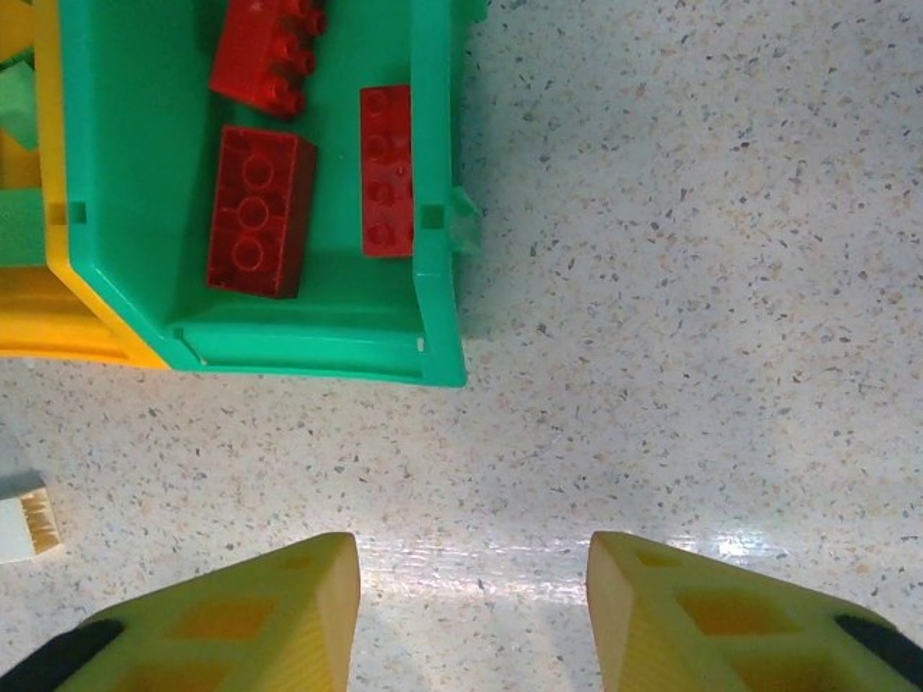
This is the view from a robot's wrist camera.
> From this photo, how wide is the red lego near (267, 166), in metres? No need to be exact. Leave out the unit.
0.04
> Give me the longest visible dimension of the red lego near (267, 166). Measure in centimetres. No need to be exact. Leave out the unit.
6
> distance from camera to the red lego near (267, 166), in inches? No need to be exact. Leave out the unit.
9
